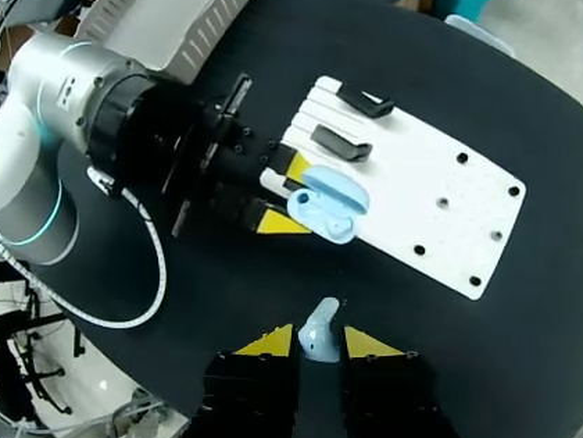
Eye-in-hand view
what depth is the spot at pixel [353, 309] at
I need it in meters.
0.322 m

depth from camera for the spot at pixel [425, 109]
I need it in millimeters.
317 mm

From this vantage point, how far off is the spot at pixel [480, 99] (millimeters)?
301 mm

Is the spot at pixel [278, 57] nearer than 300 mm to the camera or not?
nope

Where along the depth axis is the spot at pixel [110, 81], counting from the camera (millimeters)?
181 mm

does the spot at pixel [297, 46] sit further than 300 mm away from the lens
yep

